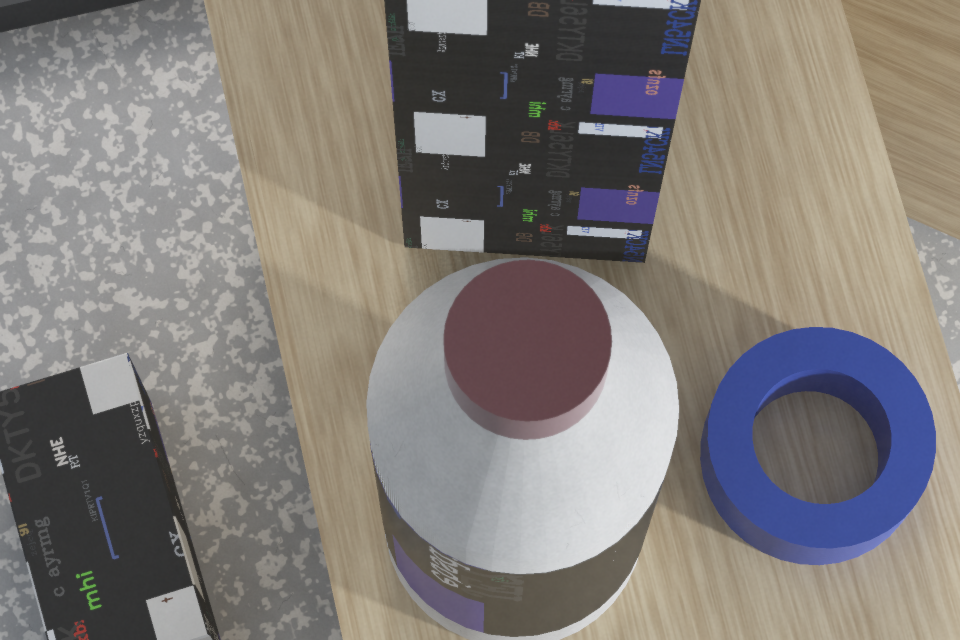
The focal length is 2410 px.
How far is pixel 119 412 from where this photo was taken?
943mm

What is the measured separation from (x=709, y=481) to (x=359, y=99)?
0.425ft

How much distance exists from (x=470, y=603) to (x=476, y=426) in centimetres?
8.3

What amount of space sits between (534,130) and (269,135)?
108 millimetres

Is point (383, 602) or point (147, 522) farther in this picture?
point (147, 522)

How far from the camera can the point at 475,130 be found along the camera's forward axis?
0.509 m

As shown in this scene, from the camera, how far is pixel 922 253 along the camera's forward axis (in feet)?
3.424

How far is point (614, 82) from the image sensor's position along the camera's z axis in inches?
18.89

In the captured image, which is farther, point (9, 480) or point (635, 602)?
point (9, 480)

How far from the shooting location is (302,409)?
57.4 cm

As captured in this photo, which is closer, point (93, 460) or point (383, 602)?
point (383, 602)

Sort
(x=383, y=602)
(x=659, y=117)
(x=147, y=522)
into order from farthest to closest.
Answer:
(x=147, y=522)
(x=383, y=602)
(x=659, y=117)

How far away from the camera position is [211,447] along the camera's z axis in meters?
1.017

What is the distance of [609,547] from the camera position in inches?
18.74

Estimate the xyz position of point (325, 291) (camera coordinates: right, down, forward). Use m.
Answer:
(-0.037, -0.007, 0.583)

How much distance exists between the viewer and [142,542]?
0.928 meters

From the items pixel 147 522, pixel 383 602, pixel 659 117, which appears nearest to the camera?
pixel 659 117

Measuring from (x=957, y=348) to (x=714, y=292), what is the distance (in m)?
0.472

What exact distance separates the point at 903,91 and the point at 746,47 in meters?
0.350

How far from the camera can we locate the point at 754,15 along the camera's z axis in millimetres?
605

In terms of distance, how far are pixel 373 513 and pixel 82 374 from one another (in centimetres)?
40.4

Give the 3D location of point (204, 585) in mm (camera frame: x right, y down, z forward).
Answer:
(-114, 110, 994)

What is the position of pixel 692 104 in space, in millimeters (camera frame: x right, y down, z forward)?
(53, -53, 597)
